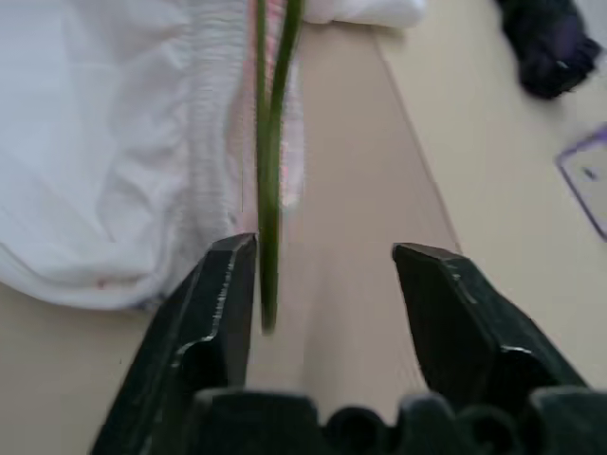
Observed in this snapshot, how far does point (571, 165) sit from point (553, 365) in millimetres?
389

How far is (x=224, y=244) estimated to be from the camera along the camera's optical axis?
0.08 m

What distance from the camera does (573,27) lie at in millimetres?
375

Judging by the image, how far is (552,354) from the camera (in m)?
0.06

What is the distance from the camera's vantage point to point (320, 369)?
0.17 meters

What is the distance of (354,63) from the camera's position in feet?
0.88

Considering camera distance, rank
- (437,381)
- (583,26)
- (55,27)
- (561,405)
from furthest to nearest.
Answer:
1. (583,26)
2. (55,27)
3. (437,381)
4. (561,405)

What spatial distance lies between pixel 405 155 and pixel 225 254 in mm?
210

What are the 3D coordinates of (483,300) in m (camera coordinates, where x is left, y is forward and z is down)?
(-0.033, 0.067, 0.014)

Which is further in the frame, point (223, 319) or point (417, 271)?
point (417, 271)

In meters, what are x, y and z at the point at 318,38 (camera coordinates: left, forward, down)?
(-0.013, 0.262, -0.129)

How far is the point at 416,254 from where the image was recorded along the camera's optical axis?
0.09 metres

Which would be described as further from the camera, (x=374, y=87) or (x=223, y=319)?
(x=374, y=87)

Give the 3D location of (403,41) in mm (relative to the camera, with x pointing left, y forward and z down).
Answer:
(-85, 309, -150)

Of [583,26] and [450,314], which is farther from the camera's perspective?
[583,26]

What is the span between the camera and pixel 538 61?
0.38 meters

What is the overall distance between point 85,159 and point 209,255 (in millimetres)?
105

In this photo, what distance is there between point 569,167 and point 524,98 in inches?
3.34

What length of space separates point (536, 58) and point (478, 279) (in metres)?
0.41

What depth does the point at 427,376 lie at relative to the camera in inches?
3.22

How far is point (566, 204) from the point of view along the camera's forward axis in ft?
1.16

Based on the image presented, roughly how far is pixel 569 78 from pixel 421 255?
1.311 feet

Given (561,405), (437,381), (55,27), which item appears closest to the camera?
(561,405)
